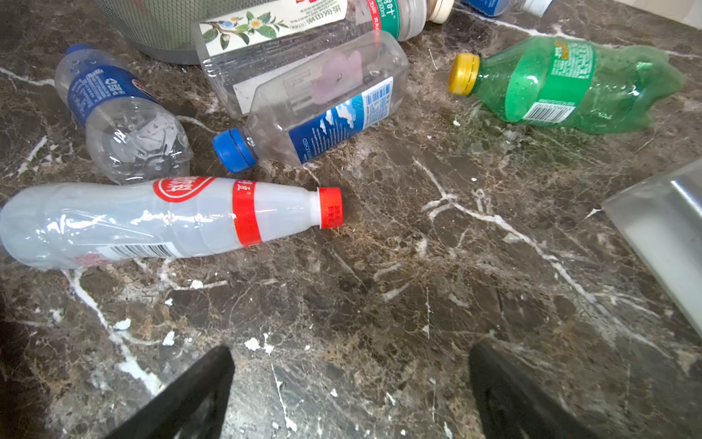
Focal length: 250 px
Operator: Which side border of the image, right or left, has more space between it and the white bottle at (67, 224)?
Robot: Right
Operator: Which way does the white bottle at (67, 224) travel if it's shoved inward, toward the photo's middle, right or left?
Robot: Right
